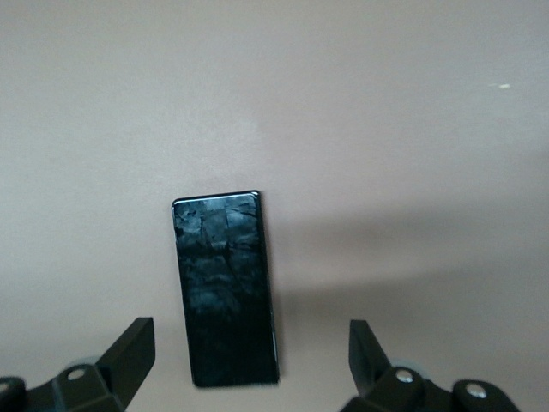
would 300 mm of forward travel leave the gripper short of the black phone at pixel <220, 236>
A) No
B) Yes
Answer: A)
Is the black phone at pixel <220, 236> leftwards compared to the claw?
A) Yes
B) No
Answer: A)
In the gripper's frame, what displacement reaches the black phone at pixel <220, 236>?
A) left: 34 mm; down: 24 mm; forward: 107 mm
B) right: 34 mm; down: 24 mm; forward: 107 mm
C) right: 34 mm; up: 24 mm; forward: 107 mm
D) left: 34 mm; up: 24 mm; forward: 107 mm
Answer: D)
